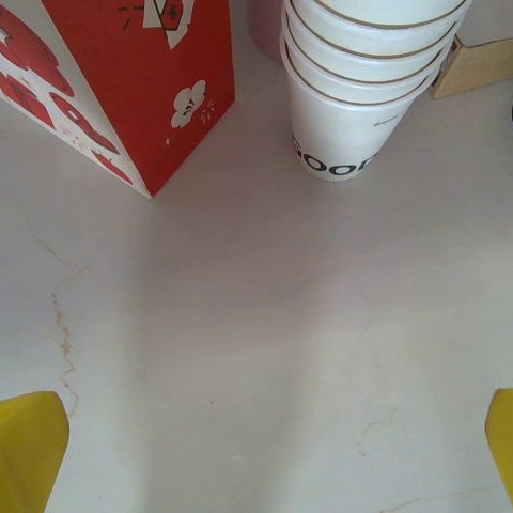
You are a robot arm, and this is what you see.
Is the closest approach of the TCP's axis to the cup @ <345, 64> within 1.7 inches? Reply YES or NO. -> NO
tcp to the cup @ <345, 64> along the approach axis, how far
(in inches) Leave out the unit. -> 5.5
